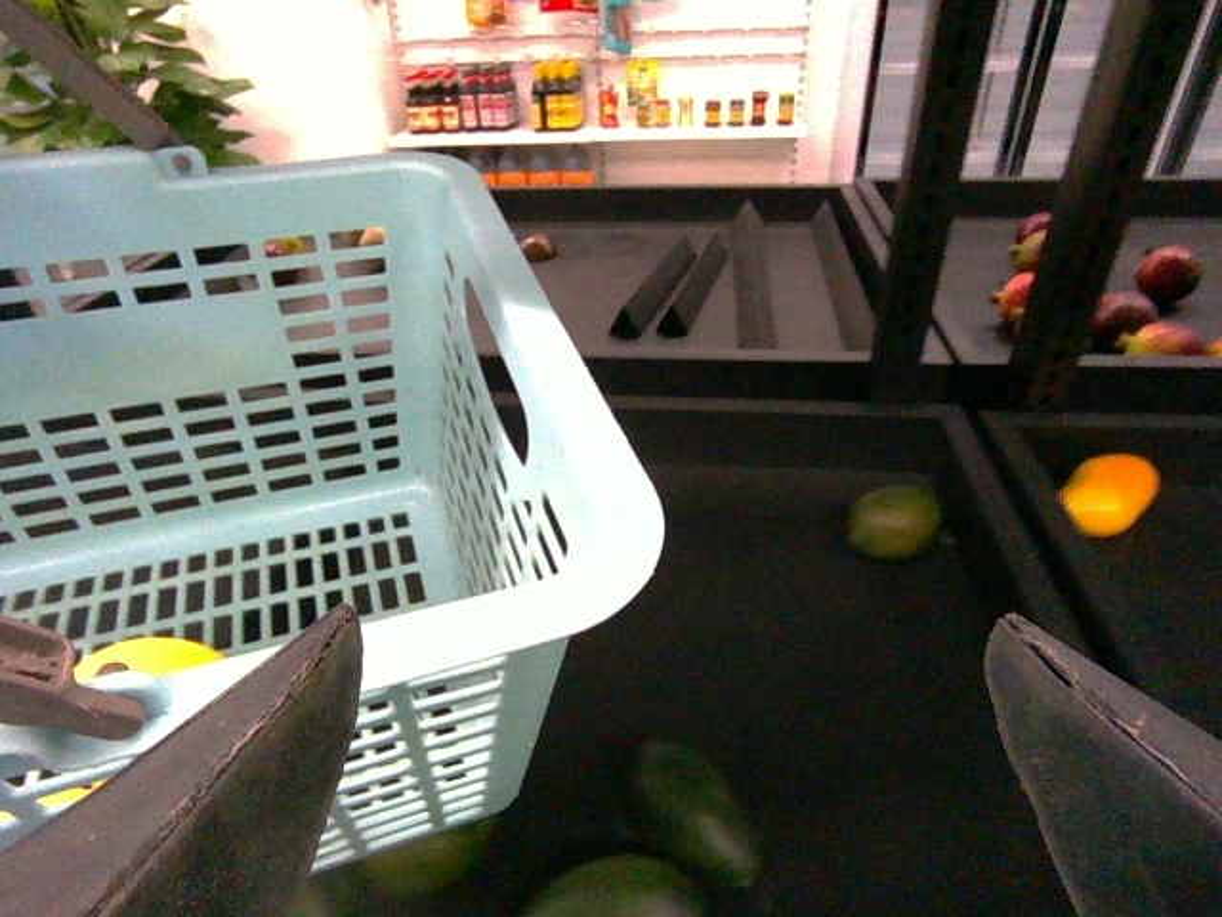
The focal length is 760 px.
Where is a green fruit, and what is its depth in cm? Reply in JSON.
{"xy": [894, 522], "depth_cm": 69.8}
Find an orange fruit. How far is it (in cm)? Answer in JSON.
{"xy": [1108, 490], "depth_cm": 72.9}
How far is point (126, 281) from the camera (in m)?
0.347
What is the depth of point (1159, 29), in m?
0.594
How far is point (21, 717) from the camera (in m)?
0.139
